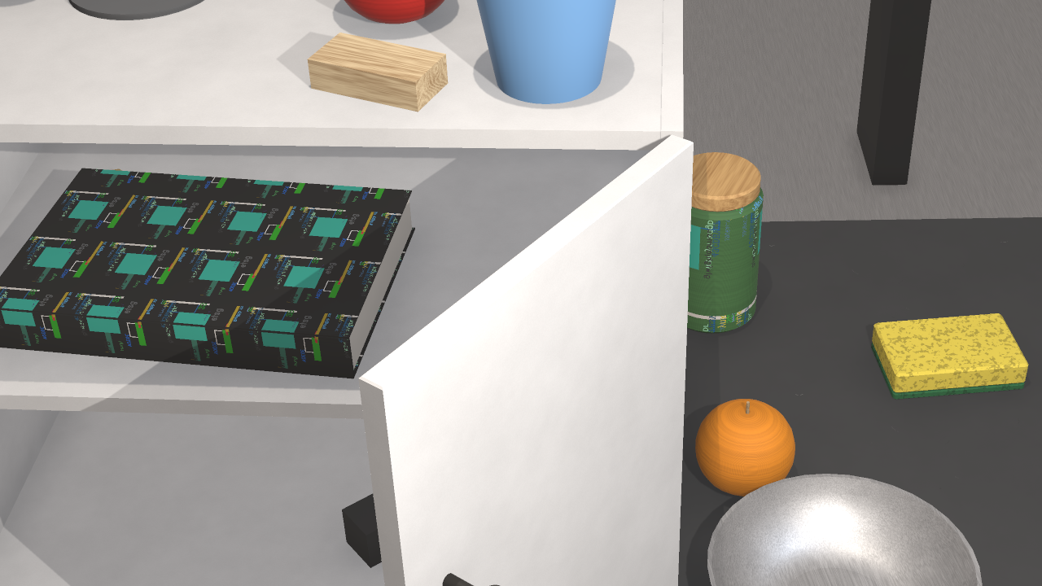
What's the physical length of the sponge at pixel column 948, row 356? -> 0.11 m
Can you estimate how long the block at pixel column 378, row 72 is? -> 0.08 m
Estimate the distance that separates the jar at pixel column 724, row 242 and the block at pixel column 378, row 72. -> 0.49 m
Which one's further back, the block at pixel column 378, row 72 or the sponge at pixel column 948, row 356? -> The sponge
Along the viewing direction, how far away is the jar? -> 1.27 m
